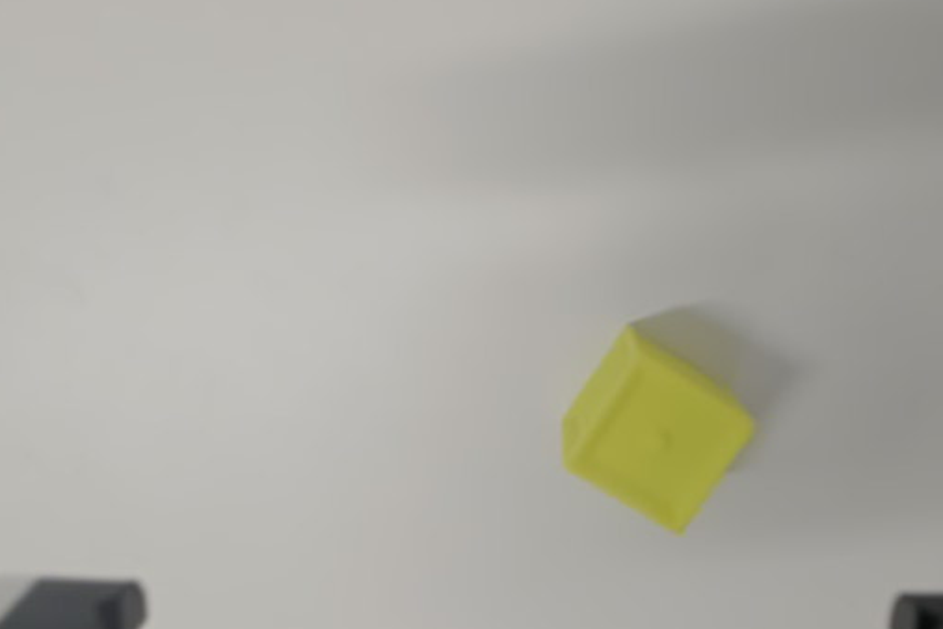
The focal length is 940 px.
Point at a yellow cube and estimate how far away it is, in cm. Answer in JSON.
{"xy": [653, 434], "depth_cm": 35.9}
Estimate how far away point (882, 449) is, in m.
0.41
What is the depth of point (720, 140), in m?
0.39
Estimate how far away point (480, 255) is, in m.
0.40
